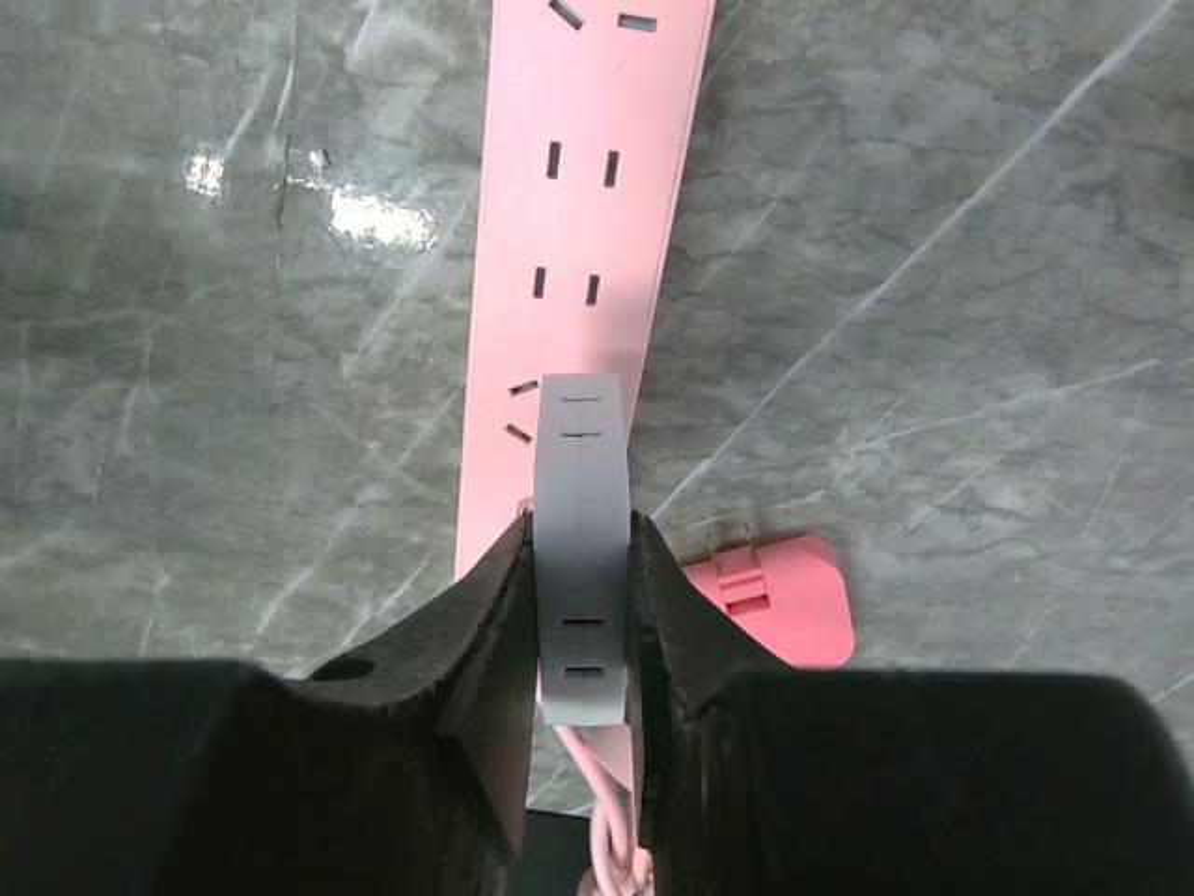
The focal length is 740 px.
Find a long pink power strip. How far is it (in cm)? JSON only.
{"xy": [594, 79], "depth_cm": 15.1}
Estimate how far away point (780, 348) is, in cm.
21.4
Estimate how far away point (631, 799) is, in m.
0.300
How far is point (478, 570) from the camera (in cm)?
11.5
